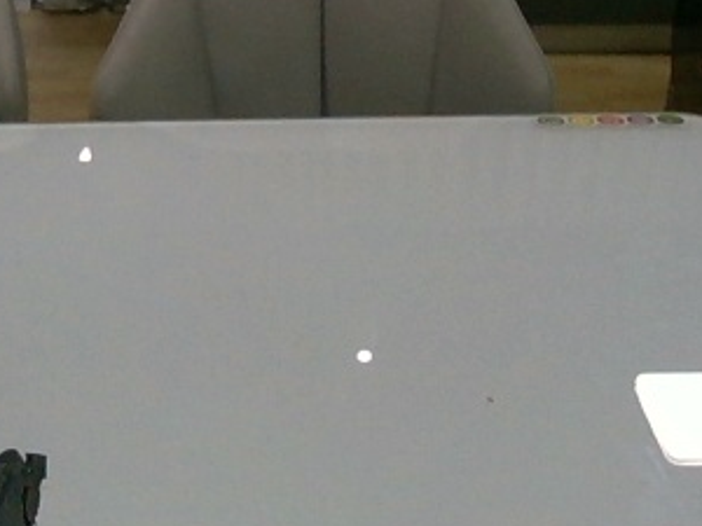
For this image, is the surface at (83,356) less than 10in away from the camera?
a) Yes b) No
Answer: b) No
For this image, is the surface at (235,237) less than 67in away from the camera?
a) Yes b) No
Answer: a) Yes
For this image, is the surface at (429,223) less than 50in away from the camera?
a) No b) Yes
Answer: b) Yes
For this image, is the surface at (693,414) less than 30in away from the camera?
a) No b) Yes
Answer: b) Yes
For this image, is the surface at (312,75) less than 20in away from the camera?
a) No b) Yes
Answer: a) No
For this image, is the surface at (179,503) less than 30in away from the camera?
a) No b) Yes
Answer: b) Yes
